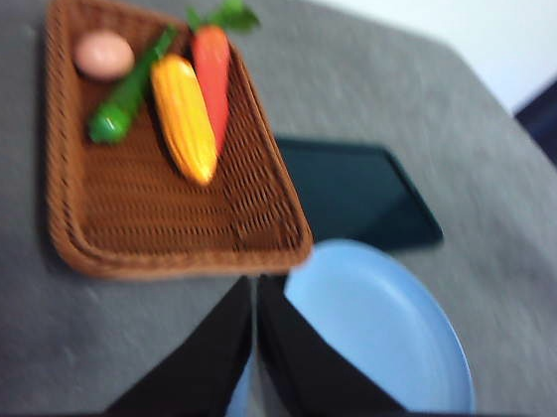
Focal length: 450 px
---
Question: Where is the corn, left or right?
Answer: left

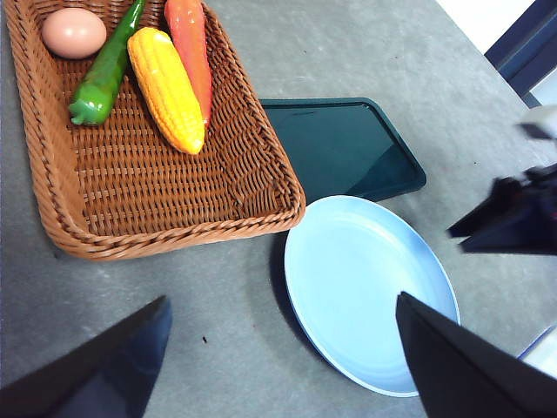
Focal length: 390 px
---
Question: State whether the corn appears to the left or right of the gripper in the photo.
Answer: left

